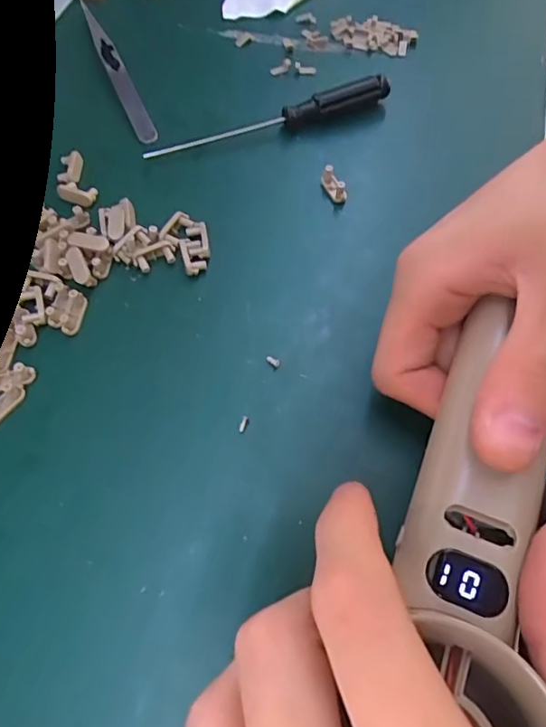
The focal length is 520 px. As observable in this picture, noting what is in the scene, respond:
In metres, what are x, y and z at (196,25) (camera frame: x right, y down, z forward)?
(-0.047, -0.207, 0.316)

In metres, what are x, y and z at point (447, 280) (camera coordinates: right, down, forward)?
(0.055, -0.026, 0.164)

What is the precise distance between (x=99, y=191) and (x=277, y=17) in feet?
0.55

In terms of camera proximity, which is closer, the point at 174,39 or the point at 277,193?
the point at 277,193

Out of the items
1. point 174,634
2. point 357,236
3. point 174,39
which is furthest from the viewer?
point 174,39

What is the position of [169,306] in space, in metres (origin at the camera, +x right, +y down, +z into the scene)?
(-0.045, -0.025, 0.225)

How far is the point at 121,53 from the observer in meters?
0.30

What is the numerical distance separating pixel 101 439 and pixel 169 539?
0.05 meters

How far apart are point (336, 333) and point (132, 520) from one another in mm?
108

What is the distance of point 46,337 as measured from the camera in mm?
217

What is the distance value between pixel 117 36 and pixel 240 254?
17.5 cm

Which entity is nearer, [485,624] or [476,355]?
[485,624]

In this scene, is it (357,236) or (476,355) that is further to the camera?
(357,236)

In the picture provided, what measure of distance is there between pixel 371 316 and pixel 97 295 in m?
0.12

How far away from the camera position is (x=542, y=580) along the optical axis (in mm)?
131

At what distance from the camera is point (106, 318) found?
222 mm

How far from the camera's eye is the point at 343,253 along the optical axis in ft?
0.78

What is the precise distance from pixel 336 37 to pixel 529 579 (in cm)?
30.9

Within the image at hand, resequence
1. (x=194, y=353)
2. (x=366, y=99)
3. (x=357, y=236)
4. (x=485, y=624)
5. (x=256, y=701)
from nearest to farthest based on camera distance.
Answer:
1. (x=256, y=701)
2. (x=485, y=624)
3. (x=194, y=353)
4. (x=357, y=236)
5. (x=366, y=99)

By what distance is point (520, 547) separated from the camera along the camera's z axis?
0.450 ft

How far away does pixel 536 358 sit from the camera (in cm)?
14.2

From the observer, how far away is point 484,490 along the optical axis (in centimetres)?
14.2

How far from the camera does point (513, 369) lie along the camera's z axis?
5.64 inches
